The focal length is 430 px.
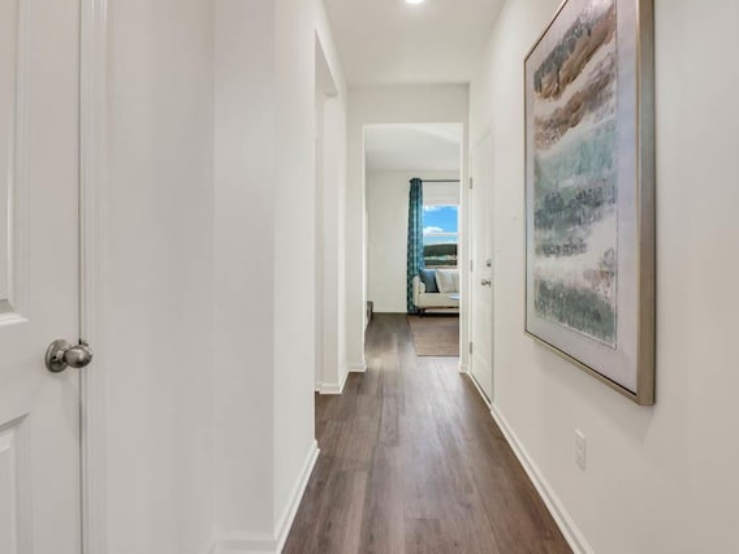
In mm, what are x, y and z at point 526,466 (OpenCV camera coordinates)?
(767, 925, 2090)

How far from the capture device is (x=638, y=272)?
1.08m

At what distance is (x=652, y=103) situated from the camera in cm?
105

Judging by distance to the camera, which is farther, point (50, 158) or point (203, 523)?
point (203, 523)

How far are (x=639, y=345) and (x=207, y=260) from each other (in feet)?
4.27

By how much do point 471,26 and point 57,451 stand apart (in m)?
3.14

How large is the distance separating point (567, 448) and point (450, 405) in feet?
4.89

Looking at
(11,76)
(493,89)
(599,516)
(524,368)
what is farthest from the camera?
(493,89)

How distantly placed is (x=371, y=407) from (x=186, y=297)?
1.99 metres

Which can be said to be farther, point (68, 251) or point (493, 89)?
point (493, 89)

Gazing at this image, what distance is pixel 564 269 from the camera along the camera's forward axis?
1573 millimetres

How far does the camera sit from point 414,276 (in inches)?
315

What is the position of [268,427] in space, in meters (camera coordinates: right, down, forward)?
(-0.34, 0.51, 1.49)

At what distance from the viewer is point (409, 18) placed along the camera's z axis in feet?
9.20

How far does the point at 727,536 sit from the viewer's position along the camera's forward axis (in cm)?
83

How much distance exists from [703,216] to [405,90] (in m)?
3.36

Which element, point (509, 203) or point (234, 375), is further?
point (509, 203)

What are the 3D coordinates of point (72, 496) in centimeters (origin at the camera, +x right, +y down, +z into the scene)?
(-58, 43, 87)

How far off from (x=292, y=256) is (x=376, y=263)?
6391 millimetres

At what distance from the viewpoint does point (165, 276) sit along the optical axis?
1.20 metres

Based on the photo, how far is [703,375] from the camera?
0.89 meters

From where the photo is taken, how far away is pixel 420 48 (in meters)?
3.18

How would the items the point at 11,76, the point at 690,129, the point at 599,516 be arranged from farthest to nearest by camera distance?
the point at 599,516 → the point at 690,129 → the point at 11,76
